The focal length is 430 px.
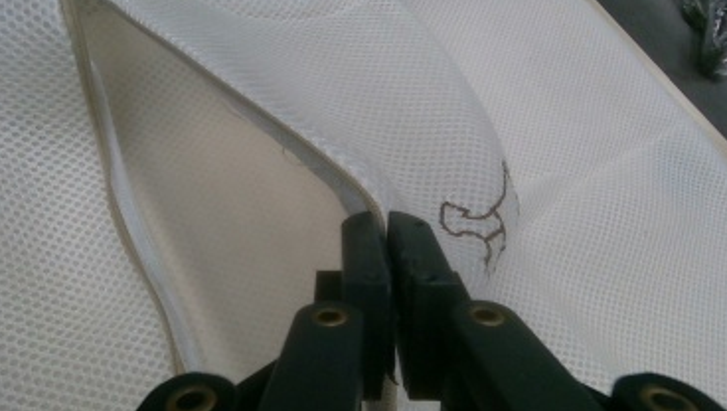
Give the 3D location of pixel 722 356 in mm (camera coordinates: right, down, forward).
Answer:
(213, 90, 263)

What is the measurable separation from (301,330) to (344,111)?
0.623ft

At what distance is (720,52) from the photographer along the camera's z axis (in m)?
1.02

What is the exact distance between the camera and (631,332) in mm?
255

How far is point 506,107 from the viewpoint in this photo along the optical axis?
0.30 m

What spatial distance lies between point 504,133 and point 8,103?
0.895 ft

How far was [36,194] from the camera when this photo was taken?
18.3 centimetres

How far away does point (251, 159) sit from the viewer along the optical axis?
22.8 centimetres

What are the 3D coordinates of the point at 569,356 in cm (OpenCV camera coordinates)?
(11.0, 8.1, 23.2)

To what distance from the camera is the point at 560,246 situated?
266 mm

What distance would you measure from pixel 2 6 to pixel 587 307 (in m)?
0.32

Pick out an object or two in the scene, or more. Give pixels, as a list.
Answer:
- mesh bag (615,226)

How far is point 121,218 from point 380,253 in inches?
6.28

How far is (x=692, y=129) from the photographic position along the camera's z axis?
0.33 m

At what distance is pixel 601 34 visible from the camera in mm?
353

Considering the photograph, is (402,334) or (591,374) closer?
(402,334)

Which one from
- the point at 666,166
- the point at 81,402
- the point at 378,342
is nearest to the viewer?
the point at 378,342

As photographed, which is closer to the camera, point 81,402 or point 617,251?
point 81,402
